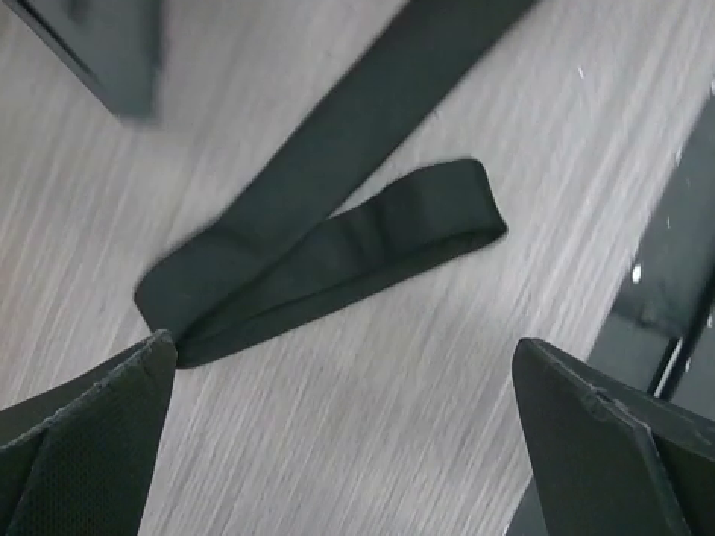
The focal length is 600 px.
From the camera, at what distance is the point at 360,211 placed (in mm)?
303

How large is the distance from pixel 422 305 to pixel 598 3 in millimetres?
170

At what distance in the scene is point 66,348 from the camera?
1.102 feet

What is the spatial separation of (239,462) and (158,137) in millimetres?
182

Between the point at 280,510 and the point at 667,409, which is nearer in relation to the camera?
the point at 667,409

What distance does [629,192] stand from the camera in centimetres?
27.9

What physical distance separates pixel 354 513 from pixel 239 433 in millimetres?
72

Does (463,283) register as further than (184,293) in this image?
No

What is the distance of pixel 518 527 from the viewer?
28.2cm

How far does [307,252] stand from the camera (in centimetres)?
30.9

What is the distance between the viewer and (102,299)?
333 millimetres

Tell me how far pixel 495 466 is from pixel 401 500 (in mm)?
49

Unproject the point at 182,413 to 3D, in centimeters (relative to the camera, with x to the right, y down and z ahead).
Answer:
(-9.4, 7.8, 32.0)

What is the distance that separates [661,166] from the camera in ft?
0.909

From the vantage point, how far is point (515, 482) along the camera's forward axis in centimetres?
28.3

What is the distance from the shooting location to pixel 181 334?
319mm

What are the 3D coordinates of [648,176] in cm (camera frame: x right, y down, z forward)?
(13.7, -4.3, 27.8)

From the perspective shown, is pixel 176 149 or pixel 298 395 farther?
pixel 176 149

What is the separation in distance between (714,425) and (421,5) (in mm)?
269

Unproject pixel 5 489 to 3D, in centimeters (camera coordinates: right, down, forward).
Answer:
(-4.4, 2.8, 7.5)

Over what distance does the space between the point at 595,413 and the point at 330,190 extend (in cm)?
22.5

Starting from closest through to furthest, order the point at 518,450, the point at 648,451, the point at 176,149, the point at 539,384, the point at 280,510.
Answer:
the point at 648,451
the point at 539,384
the point at 518,450
the point at 280,510
the point at 176,149

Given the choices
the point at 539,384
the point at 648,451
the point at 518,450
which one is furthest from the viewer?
the point at 518,450
